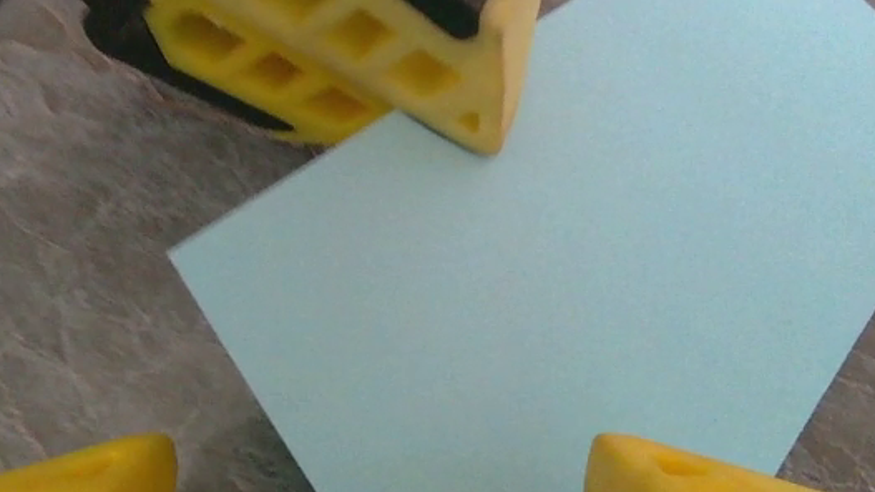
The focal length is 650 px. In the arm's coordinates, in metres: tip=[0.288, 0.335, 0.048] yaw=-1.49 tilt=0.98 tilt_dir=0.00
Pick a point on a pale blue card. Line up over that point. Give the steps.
Pale blue card: pixel (671, 258)
Where the gripper would land: (381, 469)
Error right in the picture ≈ 0.059 m
Error up in the picture ≈ 0.041 m
Picture right, in the arm's axes = (cos(yaw), sin(yaw)) = (cos(-1.49), sin(-1.49)) = (0.081, -0.997)
Picture up, in the arm's axes = (-sin(yaw), cos(yaw)) = (0.997, 0.081)
Move = error right · picture right + error up · picture up = 0.059 · (0.081, -0.997) + 0.041 · (0.997, 0.081) = (0.046, -0.056) m
Goal = tip + move = (0.288, 0.335) + (0.046, -0.056) = (0.334, 0.279) m
Distance to move = √(0.046² + (-0.056)²) = 0.072 m
Lined up before the move (within 0.02 m)? 0.072 ≥ 0.02, so no
